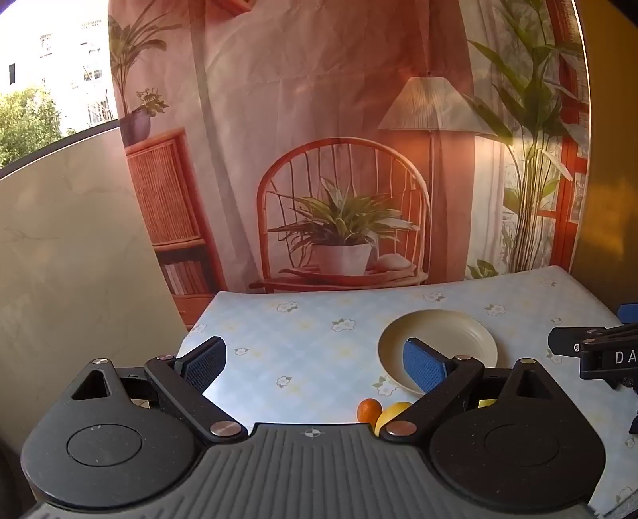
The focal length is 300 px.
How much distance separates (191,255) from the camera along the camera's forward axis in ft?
2.49

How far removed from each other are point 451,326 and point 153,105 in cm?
80.0

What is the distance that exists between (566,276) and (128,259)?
1312 mm

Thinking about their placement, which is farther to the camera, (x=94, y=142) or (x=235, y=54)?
(x=94, y=142)

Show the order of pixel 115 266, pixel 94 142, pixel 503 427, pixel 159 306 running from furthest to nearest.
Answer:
pixel 159 306 > pixel 115 266 > pixel 94 142 > pixel 503 427

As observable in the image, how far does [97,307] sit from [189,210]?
513 mm

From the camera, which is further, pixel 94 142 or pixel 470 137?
pixel 94 142

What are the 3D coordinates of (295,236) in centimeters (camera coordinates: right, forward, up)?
(-4.3, 71.8, 8.0)

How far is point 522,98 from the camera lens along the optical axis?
1.576ft

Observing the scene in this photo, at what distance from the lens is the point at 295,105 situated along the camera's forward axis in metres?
0.56

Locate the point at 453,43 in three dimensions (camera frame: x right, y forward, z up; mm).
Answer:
(297, 444, 479)

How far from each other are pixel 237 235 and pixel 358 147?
1.181ft

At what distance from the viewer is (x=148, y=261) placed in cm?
92.9

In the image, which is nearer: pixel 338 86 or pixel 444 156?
pixel 338 86

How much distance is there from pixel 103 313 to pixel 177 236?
441 millimetres

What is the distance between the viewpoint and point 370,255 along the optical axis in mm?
716

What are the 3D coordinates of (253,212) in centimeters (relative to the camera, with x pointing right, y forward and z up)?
(-14.4, 69.6, 13.5)

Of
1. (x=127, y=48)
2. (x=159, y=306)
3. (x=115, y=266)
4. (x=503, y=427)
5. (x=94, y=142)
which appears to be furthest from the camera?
(x=159, y=306)

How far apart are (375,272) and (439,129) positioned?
0.38m

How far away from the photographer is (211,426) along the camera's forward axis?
0.199 feet

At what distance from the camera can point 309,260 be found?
74.8cm

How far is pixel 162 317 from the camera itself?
1.01m

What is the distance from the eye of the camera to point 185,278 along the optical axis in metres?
0.80
